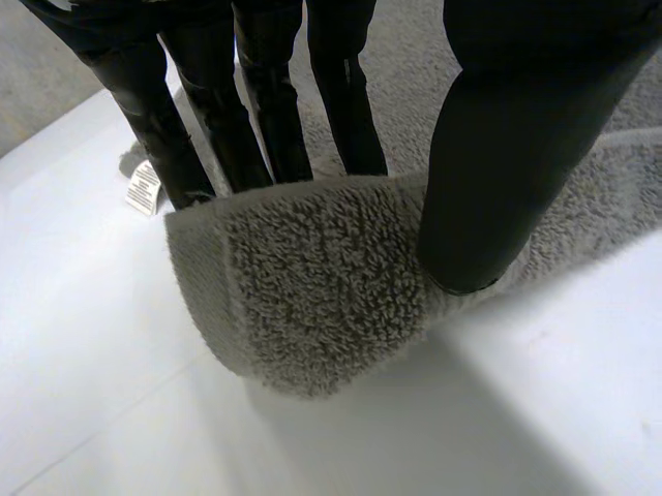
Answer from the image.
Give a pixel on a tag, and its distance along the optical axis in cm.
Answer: (141, 188), 32 centimetres
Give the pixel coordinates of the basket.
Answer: I don't see the basket anywhere in the frame.
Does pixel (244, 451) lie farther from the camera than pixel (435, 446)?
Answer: yes
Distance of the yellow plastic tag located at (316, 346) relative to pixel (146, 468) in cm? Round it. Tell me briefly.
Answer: I can't answer that: there isn't a yellow plastic tag in the photo.
